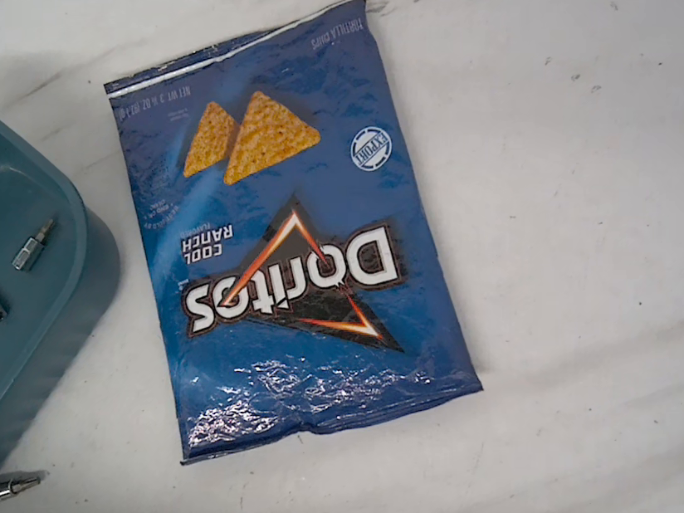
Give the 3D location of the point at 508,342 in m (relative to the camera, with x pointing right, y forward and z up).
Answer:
(0.093, 0.319, -0.047)

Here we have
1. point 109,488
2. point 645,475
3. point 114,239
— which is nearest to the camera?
point 645,475

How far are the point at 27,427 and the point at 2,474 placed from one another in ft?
0.108

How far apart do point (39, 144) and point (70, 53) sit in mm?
64

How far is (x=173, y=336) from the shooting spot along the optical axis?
12.75 inches

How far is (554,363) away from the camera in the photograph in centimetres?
31.4

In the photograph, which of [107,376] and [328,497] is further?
[107,376]

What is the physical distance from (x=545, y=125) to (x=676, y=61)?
0.257ft

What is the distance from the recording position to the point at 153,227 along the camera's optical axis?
0.345 m

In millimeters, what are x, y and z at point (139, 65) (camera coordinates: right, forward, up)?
(-139, 389, 117)

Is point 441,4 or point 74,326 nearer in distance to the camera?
point 74,326

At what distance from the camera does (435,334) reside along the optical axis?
1.008ft

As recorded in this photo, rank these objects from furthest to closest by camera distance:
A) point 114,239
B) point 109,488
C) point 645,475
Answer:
point 114,239 → point 109,488 → point 645,475

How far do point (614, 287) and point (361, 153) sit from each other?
15.9cm

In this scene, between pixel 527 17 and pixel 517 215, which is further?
pixel 527 17

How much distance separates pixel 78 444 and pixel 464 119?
30.4cm

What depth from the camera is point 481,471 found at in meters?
0.303

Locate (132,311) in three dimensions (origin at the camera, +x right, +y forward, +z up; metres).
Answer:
(-0.136, 0.350, -0.034)

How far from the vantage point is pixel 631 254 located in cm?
32.5

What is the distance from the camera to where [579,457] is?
11.83 inches

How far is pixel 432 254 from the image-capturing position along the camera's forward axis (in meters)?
0.322

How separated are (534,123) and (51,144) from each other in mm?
315

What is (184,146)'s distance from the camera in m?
0.350
